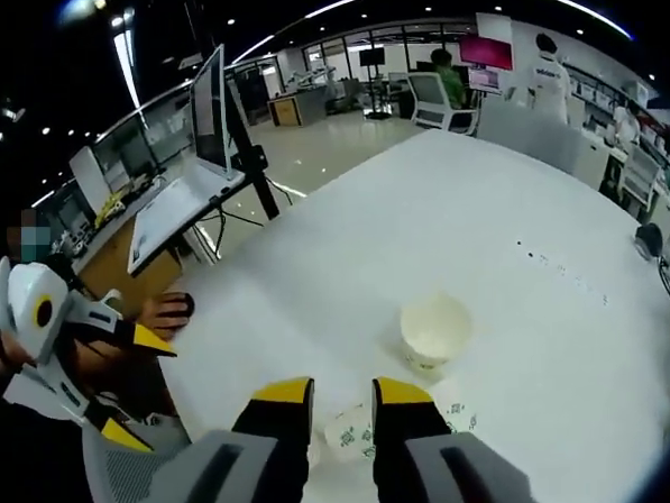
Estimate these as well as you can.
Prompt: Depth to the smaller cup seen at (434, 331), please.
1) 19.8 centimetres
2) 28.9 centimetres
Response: 1

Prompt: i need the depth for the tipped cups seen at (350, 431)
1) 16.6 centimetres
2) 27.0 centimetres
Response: 1

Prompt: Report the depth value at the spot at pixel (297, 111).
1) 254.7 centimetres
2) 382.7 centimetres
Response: 2

